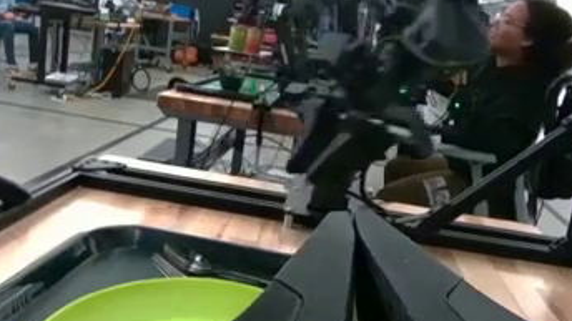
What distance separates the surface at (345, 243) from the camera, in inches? Approx. 3.5 inches.
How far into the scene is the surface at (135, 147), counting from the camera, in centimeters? Approx. 418.1 centimeters.
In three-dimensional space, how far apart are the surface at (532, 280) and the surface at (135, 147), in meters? Approx. 3.791 meters.
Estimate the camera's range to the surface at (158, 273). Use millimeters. Approx. 579 millimeters.
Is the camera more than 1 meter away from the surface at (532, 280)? No.
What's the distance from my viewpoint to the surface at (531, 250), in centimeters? Approx. 76.0 centimeters.
